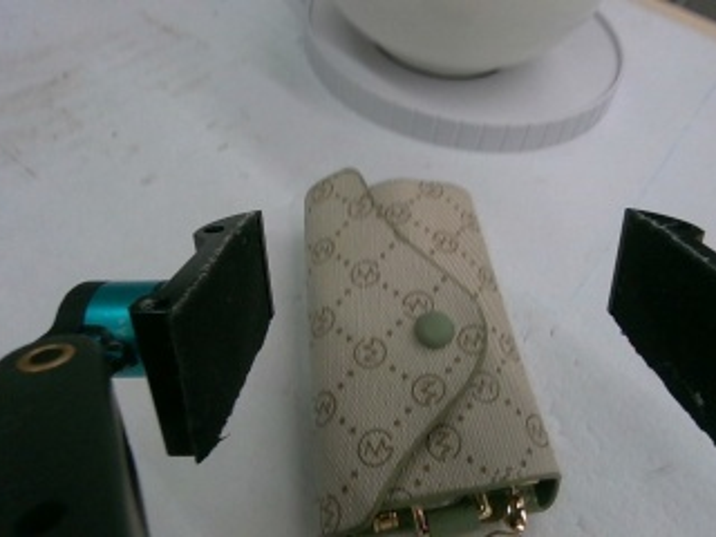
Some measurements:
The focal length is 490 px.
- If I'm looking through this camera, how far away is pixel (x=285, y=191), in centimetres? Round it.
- 19cm
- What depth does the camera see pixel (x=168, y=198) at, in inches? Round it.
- 7in
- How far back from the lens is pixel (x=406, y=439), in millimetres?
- 111mm
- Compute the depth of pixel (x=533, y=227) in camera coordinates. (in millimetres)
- 186mm
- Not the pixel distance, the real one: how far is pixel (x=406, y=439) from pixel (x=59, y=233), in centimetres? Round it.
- 14cm
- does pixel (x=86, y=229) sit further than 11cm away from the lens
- yes
